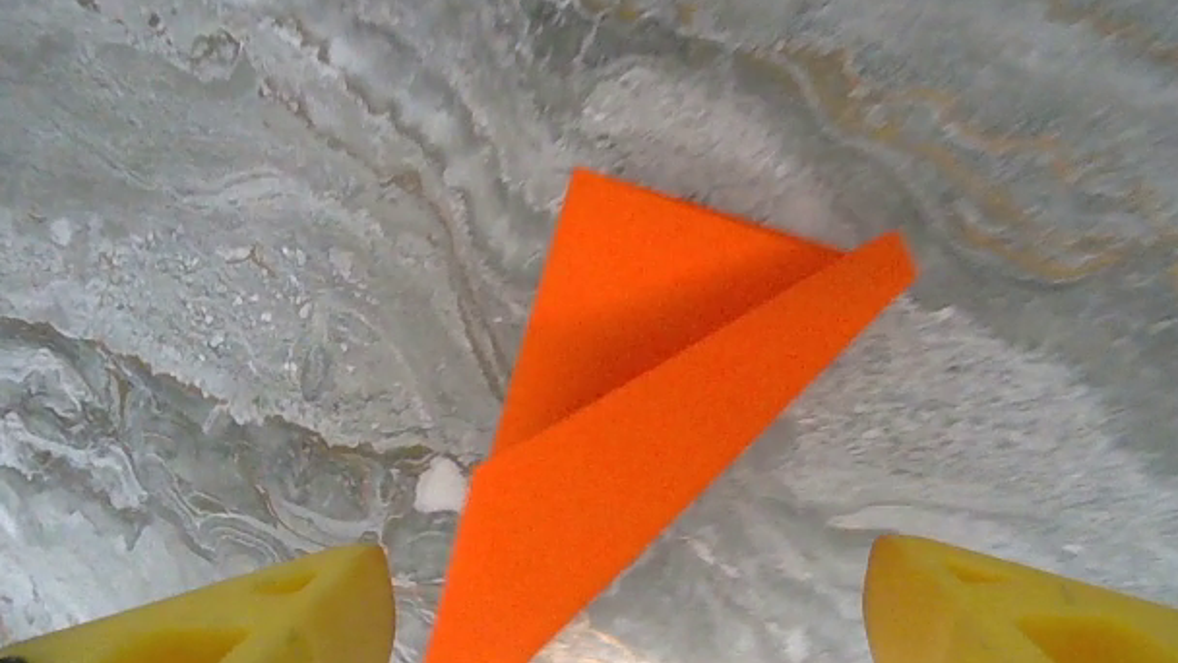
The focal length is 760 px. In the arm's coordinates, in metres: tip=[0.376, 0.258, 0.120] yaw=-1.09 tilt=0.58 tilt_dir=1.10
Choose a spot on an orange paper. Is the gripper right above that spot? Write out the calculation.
Orange paper: pixel (682, 320)
Spot straight below the gripper: (775, 439)
Gap right in the image: about -0.021 m
Gap up in the image: about 0.030 m
Image right, in the arm's axes = (cos(yaw), sin(yaw)) = (cos(-1.09), sin(-1.09)) = (0.462, -0.887)
Image up, in the arm's axes = (-sin(yaw), cos(yaw)) = (0.887, 0.462)
Move = gap right * image right + gap up * image up = -0.021 * (0.462, -0.887) + 0.030 * (0.887, 0.462) = (0.017, 0.032) m
Target = tip + move = (0.376, 0.258) + (0.017, 0.032) = (0.393, 0.290) m
Distance to move = sqrt(0.017^2 + 0.032^2) = 0.036 m
Lined up (within 0.02 m)? 0.036 >= 0.02, so no
